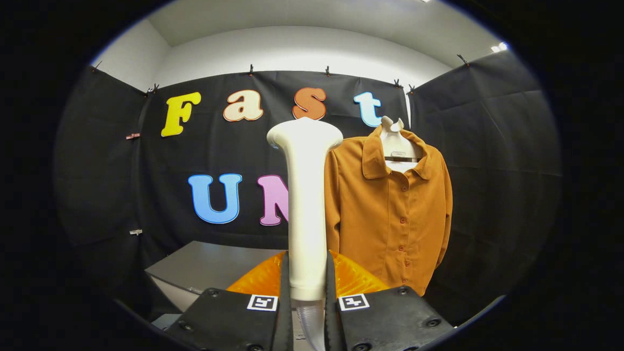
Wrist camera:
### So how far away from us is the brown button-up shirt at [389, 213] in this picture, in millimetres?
427

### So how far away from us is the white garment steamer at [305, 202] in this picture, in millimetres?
131

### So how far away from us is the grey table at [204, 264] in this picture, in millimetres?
395

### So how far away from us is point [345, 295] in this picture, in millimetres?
70

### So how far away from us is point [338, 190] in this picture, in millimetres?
432

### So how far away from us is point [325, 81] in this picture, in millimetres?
1005

